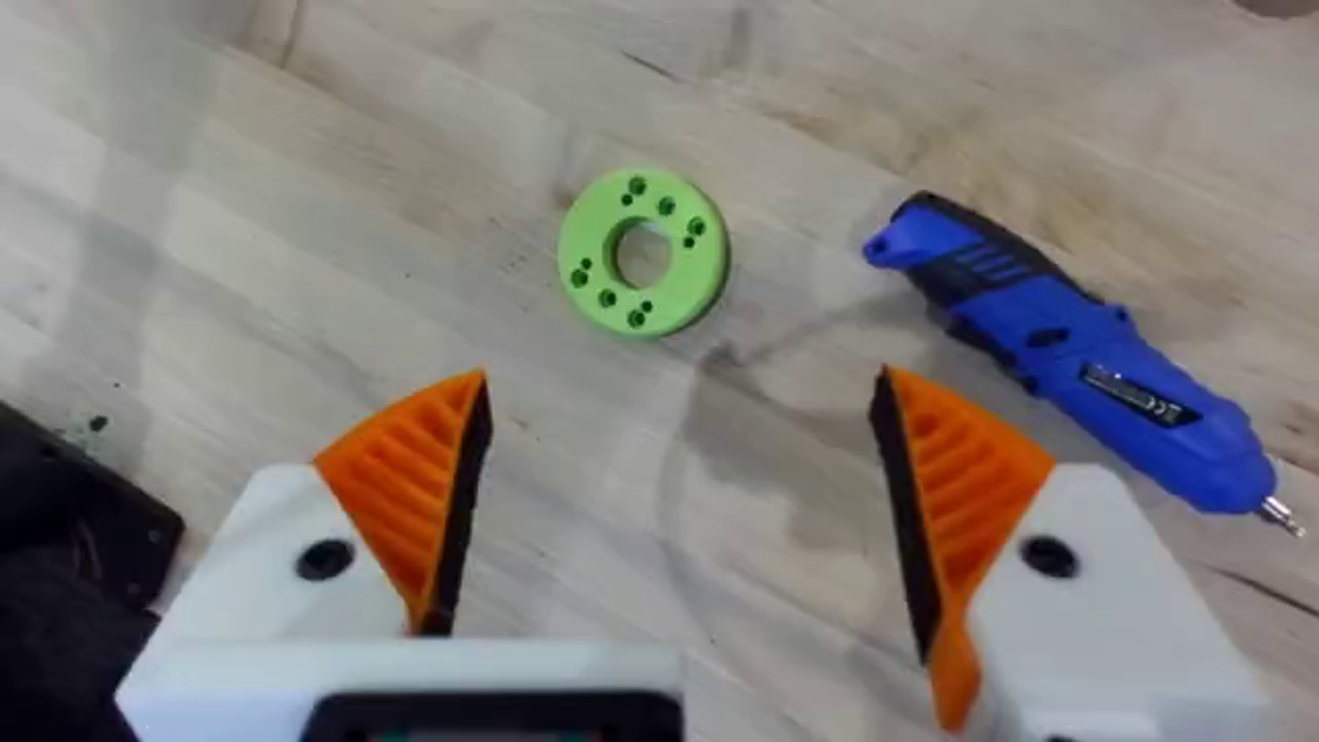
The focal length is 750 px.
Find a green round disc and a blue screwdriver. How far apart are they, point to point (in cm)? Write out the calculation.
Green round disc: at (644, 252), depth: about 41.3 cm
Blue screwdriver: at (1072, 353), depth: about 33.2 cm
Gap in the image plane: about 20.0 cm
Depth gap = 41.3 - 33.2 = 8.1 cm
Total distance = sqrt(gap in the image plane^2 + depth gap^2) = sqrt(20.0^2 + 8.1^2) = 21.6 cm
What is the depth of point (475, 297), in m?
0.438
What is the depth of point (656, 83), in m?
0.408
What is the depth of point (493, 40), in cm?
42.7
